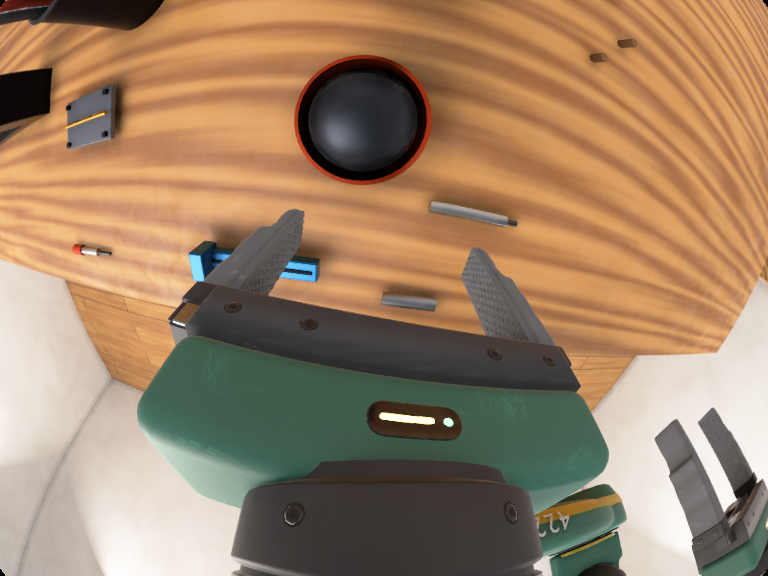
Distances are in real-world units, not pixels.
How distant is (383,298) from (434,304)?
0.057 metres

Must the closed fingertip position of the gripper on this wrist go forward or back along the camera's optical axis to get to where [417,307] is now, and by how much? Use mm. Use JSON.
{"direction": "forward", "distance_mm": 130}

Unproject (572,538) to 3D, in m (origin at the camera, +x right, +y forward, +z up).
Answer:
(0.215, 0.185, -0.286)

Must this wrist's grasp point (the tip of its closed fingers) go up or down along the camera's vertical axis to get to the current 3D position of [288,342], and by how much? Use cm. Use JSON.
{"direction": "down", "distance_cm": 4.1}

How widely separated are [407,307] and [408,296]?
0.012 meters

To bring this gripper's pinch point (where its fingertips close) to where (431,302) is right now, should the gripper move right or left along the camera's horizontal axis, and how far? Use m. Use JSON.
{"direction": "right", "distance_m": 0.051}

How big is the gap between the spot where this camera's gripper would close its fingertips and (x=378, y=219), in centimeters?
10.3

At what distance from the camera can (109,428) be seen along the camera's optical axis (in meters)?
1.392

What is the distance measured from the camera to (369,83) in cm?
15.5

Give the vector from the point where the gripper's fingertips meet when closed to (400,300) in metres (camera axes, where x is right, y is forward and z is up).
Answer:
(0.016, 0.127, -0.042)

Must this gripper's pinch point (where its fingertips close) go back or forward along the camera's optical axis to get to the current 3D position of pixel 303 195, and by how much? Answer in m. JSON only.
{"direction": "forward", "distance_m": 0.081}

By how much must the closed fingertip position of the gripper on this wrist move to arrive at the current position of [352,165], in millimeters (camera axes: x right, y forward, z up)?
(-25, 10, 60)

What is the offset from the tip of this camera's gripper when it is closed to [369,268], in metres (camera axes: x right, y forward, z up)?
(-0.017, 0.123, -0.007)

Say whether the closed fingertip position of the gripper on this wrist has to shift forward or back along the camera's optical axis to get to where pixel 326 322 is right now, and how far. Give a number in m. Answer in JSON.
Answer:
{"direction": "back", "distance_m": 0.113}

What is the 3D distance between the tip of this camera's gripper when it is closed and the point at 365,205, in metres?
0.104

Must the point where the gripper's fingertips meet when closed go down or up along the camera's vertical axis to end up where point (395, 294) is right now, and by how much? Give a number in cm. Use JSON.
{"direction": "down", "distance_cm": 3.5}

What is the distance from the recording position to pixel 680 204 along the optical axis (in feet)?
0.792

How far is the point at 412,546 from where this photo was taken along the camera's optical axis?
0.98 inches

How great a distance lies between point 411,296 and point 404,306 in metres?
0.013

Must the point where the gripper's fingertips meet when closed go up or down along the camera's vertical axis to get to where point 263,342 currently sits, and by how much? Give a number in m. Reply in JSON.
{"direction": "down", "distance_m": 0.040}
